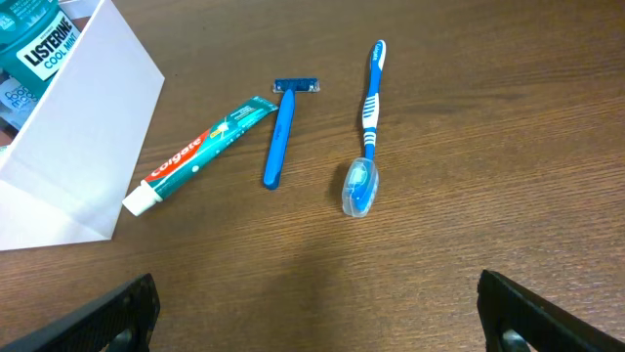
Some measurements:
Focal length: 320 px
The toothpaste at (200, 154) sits 10.0 in from the camera.
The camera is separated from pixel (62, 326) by 2.5 in.
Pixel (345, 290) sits 7.5 in from the camera.
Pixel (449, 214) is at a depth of 8.1 in.
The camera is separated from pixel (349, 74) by 11.7 in.
